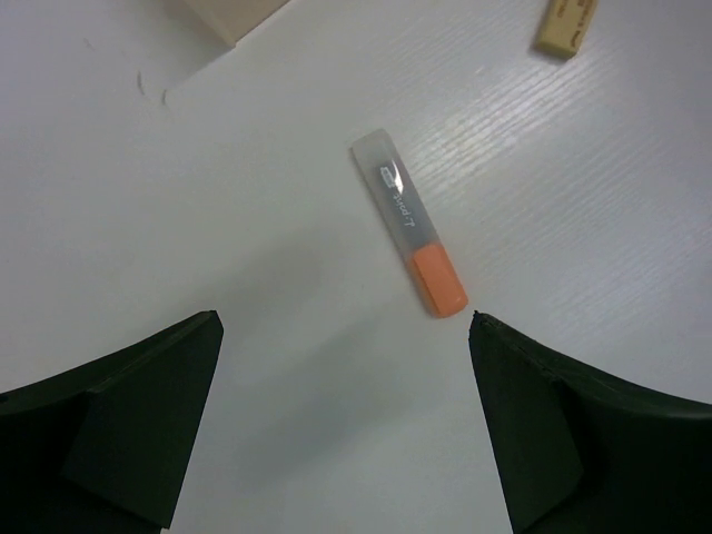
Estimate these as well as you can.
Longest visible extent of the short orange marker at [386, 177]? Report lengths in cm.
11.7 centimeters.
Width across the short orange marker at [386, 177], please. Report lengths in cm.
2.4 centimeters.
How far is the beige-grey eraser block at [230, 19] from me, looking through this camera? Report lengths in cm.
23.3 centimeters.
